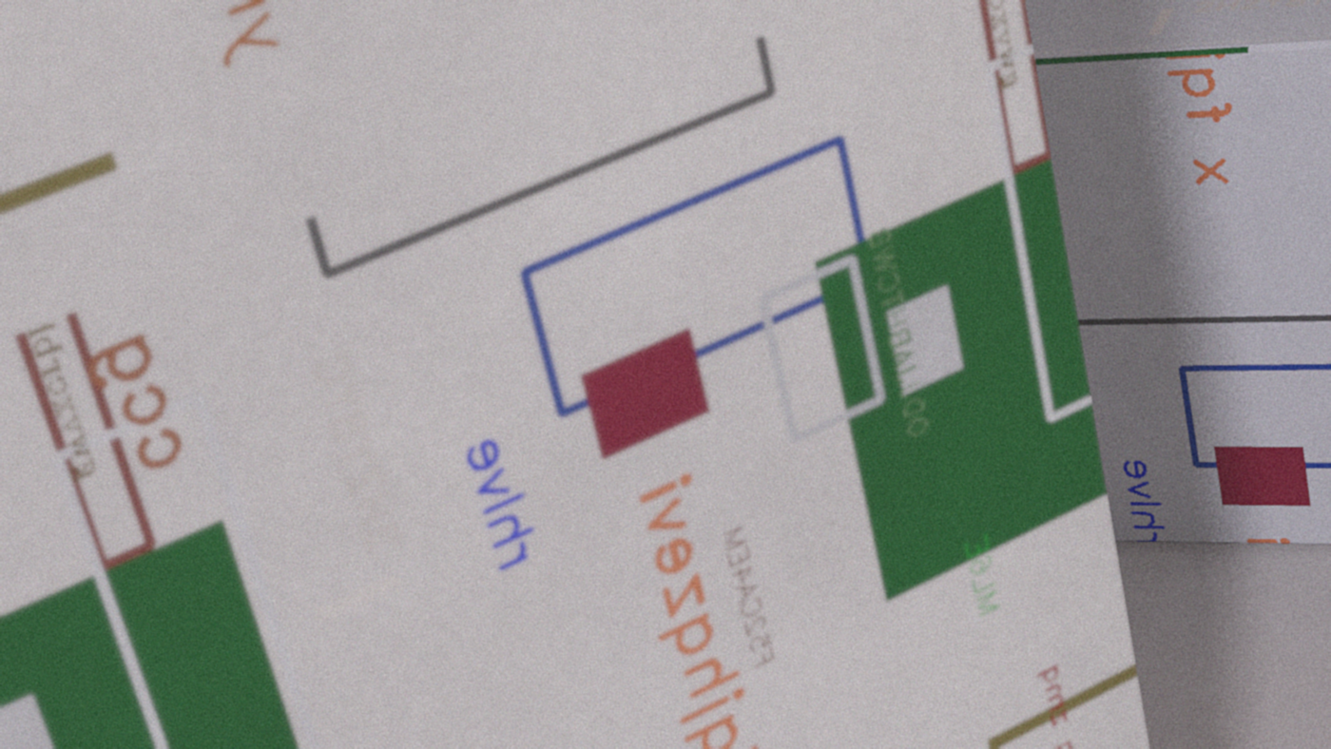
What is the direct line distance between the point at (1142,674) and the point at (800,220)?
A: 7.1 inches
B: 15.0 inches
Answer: A: 7.1 inches
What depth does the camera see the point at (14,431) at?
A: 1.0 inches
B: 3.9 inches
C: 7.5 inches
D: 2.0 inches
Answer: C: 7.5 inches
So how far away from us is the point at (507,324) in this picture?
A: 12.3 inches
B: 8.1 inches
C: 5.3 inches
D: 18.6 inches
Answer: B: 8.1 inches
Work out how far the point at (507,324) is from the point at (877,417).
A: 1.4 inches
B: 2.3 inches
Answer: A: 1.4 inches
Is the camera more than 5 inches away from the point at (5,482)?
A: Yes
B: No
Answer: A: Yes
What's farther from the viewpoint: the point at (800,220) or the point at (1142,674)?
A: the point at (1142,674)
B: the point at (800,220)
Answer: A: the point at (1142,674)
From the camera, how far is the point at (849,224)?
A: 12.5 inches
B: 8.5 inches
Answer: B: 8.5 inches
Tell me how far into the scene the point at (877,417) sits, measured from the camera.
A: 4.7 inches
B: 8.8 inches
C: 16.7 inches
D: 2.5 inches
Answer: B: 8.8 inches
